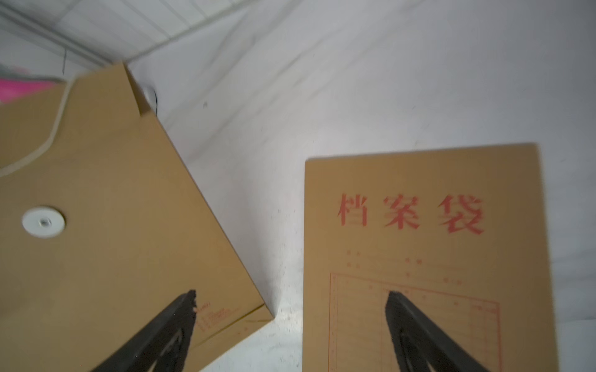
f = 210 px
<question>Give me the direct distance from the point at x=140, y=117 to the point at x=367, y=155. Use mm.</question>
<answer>Around 252 mm, point to point.</answer>
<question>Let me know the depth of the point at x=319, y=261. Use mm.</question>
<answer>About 290 mm from the camera.</answer>
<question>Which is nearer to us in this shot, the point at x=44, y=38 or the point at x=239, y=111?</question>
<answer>The point at x=239, y=111, by the look of it.</answer>
